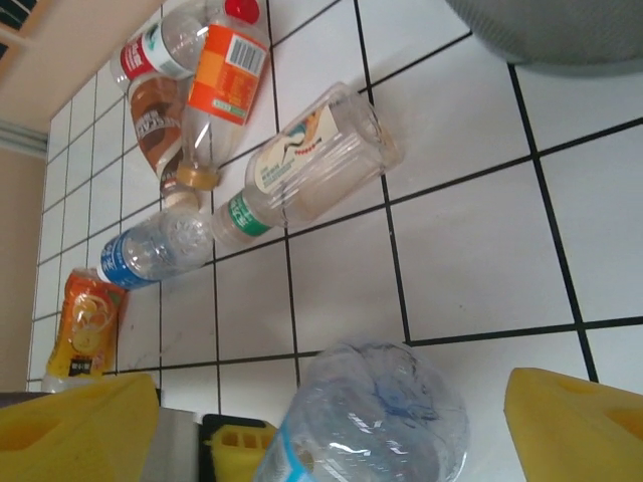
**How far forward, along the gripper's axis, is the blue label at x=115, y=266 from the tips of the jaws?**
283 mm

**Left or right of the gripper: the blue label at x=115, y=266?**
left

